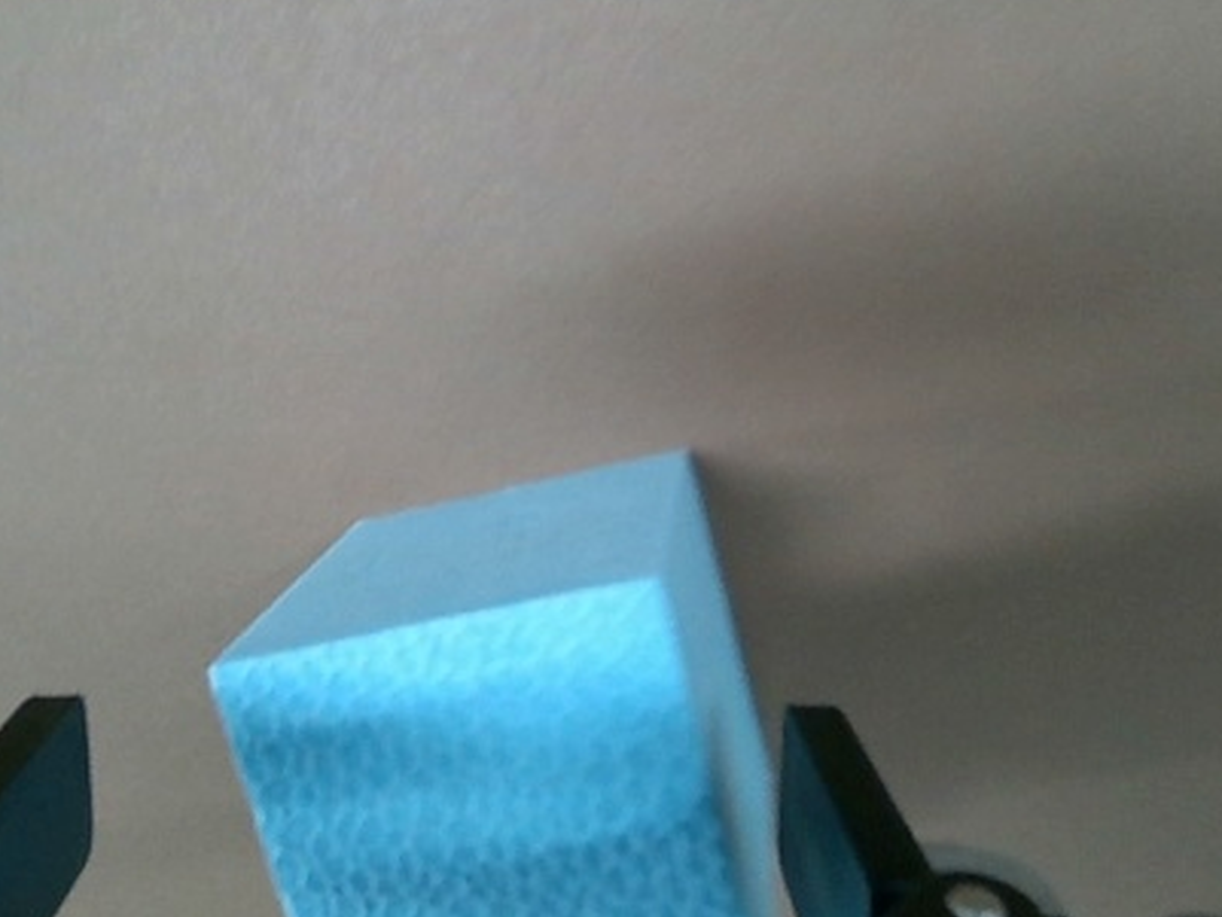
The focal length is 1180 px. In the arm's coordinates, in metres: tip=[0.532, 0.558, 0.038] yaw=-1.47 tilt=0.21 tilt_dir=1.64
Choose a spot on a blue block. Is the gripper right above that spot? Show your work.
Blue block: pixel (501, 769)
Where the gripper would land: (445, 729)
Gap right in the image ≈ 0.013 m
Gap up in the image ≈ 0.009 m (measured parallel to the ground, though from here the point appears below the landing spot)
Image right, in the arm's axes = (cos(yaw), sin(yaw)) = (cos(-1.47), sin(-1.47)) = (0.101, -0.995)
Image up, in the arm's axes = (-sin(yaw), cos(yaw)) = (0.995, 0.101)
Move = gap right × image right + gap up × image up = 0.013 × (0.101, -0.995) + 0.009 × (0.995, 0.101) = (0.010, -0.012) m
Goal = tip + move = (0.532, 0.558) + (0.010, -0.012) = (0.542, 0.546) m
Length of the move = √(0.010² + (-0.012)²) = 0.016 m
Lined up (within 0.02 m)? 0.016 < 0.02, so yes
